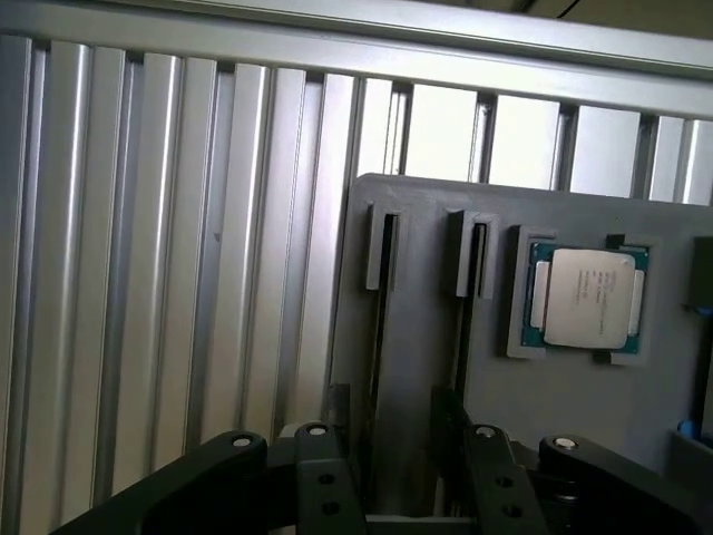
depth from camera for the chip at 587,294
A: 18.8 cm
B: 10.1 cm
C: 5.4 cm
A
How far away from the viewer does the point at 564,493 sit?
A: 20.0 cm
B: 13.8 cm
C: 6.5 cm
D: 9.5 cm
D
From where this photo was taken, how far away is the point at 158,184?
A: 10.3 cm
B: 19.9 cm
B
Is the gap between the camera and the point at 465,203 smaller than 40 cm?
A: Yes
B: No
A
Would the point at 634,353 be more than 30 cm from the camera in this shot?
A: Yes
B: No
B
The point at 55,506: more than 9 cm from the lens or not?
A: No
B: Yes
B
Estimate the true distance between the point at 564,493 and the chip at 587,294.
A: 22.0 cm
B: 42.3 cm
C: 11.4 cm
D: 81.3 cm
C
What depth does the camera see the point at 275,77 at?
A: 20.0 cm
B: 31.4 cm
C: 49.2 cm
A
